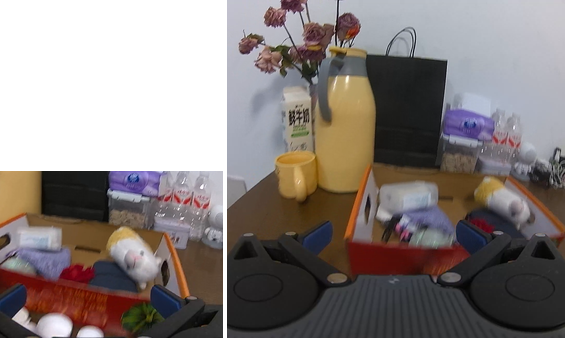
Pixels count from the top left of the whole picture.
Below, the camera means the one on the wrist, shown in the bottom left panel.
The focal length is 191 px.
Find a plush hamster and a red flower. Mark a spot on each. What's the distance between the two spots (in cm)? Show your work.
Plush hamster: pixel (135, 255), depth ≈ 25.5 cm
Red flower: pixel (77, 272), depth ≈ 26.5 cm
Offset in the image plane ≈ 8.3 cm
Depth offset = 26.5 - 25.5 = 1.0 cm
Total distance = √(offset in the image plane² + depth offset²) = √(8.3² + 1.0²) = 8.4 cm
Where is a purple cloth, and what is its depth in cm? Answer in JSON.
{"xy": [48, 260], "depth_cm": 30.2}
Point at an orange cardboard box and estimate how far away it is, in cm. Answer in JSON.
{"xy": [63, 298], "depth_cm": 20.7}
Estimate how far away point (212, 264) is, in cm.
40.6
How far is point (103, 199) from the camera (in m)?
0.518
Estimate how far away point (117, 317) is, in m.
0.201
